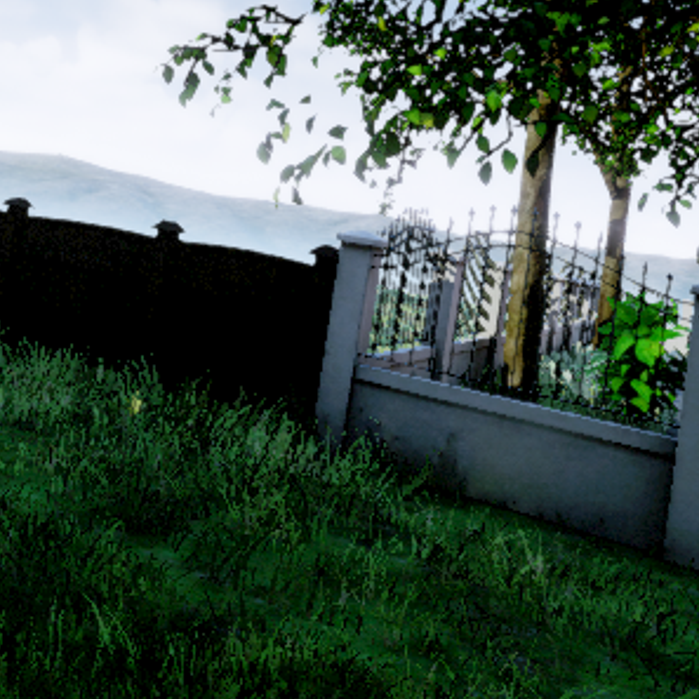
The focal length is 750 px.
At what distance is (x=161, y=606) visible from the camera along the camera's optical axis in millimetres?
4033

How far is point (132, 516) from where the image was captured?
5.29 m

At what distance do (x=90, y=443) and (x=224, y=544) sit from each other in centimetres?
181

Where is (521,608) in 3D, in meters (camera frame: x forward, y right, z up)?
(5.05, 1.00, -1.48)

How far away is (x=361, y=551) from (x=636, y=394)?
916cm

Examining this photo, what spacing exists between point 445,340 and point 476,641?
6.47 m

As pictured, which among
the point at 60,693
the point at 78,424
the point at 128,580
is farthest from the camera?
the point at 78,424

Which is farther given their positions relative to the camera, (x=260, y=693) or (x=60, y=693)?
(x=260, y=693)

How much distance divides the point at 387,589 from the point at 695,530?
10.5 ft

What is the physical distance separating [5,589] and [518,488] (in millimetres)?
4704

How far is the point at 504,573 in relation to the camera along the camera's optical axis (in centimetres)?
554

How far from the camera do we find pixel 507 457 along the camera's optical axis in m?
7.48

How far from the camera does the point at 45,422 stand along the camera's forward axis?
7.35 m

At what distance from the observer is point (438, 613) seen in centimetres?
507

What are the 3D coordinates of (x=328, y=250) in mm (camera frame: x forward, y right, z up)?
(7959, -248, 1093)

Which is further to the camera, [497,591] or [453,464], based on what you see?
[453,464]

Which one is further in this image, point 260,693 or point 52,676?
point 260,693

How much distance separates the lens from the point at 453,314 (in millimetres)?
11091

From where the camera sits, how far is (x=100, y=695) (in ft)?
11.8

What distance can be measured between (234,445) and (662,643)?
137 inches

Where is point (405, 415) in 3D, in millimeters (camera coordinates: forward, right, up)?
(7843, 524, -576)

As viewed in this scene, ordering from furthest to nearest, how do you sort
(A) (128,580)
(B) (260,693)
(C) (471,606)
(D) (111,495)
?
(D) (111,495)
(C) (471,606)
(A) (128,580)
(B) (260,693)

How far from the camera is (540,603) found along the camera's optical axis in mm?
5514
